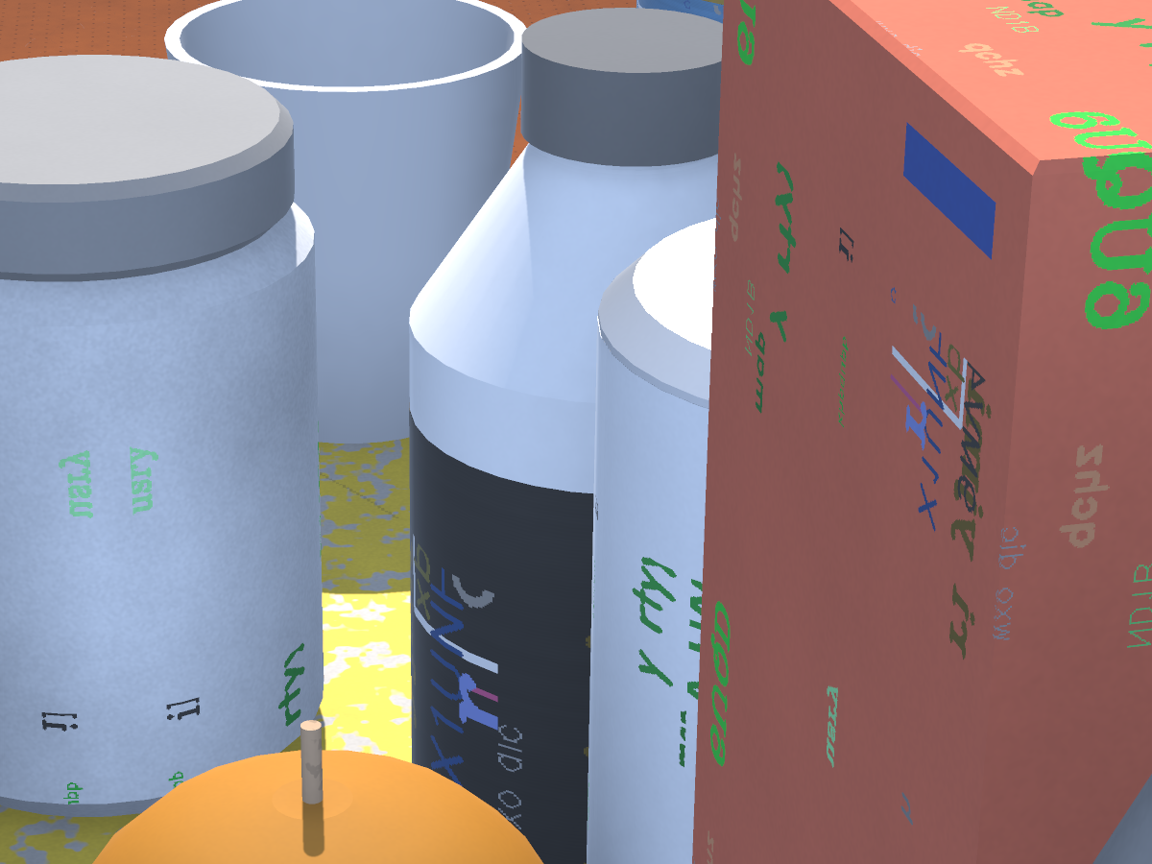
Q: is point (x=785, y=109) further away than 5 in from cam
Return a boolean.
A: true
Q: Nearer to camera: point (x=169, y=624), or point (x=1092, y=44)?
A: point (x=1092, y=44)
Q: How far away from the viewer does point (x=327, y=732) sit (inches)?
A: 20.0 in
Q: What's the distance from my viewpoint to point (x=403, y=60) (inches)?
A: 25.0 in
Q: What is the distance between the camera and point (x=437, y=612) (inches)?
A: 17.0 in
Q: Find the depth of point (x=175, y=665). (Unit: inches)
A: 18.4 in
